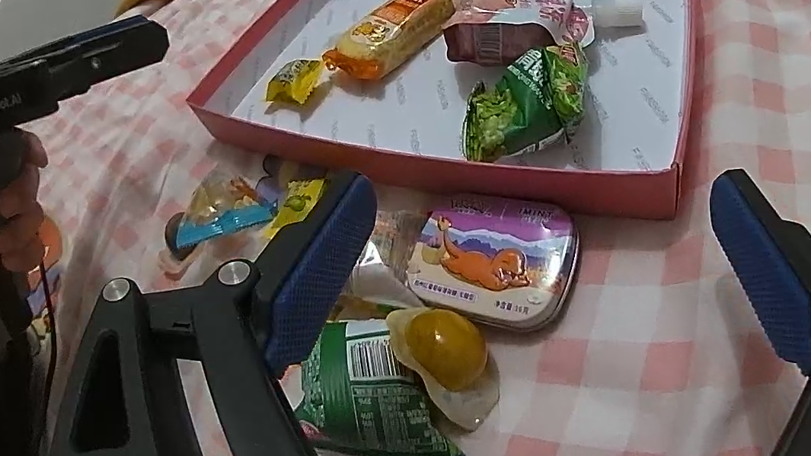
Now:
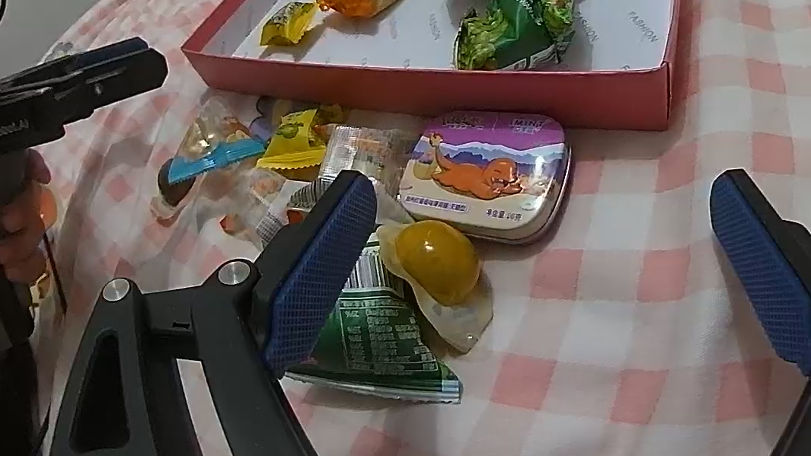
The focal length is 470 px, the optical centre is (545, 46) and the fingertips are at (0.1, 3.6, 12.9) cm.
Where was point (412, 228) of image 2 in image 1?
[422, 315]
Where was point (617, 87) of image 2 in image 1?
[626, 183]
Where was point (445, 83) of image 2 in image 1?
[454, 172]
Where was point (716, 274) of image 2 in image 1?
[717, 372]
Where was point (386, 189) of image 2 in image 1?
[394, 273]
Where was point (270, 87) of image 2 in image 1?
[277, 151]
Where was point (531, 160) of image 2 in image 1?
[539, 252]
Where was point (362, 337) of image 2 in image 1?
[375, 422]
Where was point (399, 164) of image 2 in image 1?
[407, 243]
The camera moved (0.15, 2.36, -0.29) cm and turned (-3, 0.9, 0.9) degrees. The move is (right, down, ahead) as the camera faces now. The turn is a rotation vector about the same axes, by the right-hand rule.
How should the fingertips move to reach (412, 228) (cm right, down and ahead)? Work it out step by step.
In image 1: (422, 315)
Lens distortion: too large to triangulate
Estimated depth ≈ 13.5 cm
Right of the camera ≈ -4.2 cm
Down from the camera ≈ 5.7 cm
Offset = (right, down, depth) - fingertips = (-4.2, 5.7, 13.5) - (0.1, 3.6, 12.9) = (-4.3, 2.1, 0.6) cm
Would closing now pinch that exact spot? no
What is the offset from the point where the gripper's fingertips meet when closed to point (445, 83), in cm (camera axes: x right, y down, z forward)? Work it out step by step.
In image 1: (454, 172)
Lens distortion: small
With the camera's turn undone = (454, 172) rotated by (3, -0.9, -0.9) degrees = (449, 148)
Shift in y = 148 - 83 = 65 px
Pixels from centre = 148 - 46 = 102 px
Depth = (focal length × move down - pixels from centre × move ahead) / shift = (470 × 2.36 - 102 × (-0.29)) / 65 = (1109.2 - (-29.58)) / 65 = 1138.78 / 65 = 17.5 cm
Right of the camera = (x - centre x) × depth / focal length = (445 - 545) × 17.5 / 470 = -3.7 cm
Down from the camera = (y - centre y) × depth / focal length = (83 - 46) × 17.5 / 470 = 1.4 cm
Offset = (right, down, depth) - fingertips = (-3.7, 1.4, 17.5) - (0.1, 3.6, 12.9) = (-3.8, -2.2, 4.6) cm
Would closing now pinch that exact spot? no
